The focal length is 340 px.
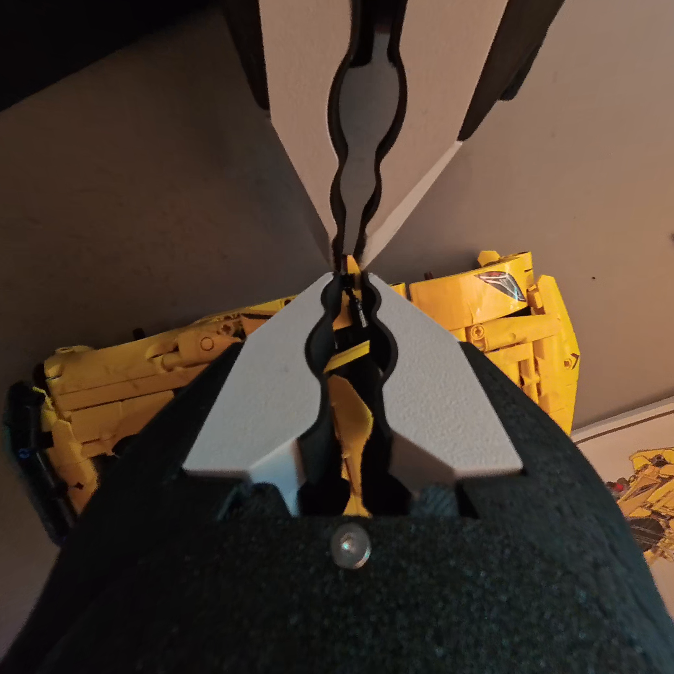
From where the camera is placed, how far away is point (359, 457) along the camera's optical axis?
14.3 cm

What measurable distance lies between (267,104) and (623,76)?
0.186 m

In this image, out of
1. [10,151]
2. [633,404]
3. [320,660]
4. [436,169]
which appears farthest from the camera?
[633,404]

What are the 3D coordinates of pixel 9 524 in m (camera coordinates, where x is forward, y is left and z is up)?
(0.246, 0.213, -0.121)

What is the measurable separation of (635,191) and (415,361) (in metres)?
0.184

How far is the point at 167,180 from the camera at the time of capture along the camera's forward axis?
17.9 cm

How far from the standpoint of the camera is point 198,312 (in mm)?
200

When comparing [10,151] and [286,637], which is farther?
[10,151]

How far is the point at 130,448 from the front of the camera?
7.2 cm

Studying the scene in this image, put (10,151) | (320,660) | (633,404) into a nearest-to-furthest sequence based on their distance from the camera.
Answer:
(320,660) < (10,151) < (633,404)

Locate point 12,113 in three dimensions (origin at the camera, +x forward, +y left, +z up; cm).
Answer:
(17.3, 16.4, 11.5)

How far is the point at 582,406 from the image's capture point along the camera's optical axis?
0.673ft

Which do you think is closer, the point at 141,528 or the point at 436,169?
the point at 141,528

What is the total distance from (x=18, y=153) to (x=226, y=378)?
0.196m

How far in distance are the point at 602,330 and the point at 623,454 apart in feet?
0.272

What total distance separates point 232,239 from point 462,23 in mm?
142

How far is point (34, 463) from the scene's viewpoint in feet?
0.546

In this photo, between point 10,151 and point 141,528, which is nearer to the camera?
point 141,528

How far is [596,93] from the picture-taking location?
0.512ft

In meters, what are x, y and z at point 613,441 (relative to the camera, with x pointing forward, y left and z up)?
(0.206, -0.173, -0.064)

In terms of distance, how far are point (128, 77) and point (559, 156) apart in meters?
0.225

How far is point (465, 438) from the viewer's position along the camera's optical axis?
70 millimetres

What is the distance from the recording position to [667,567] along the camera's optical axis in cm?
23.0
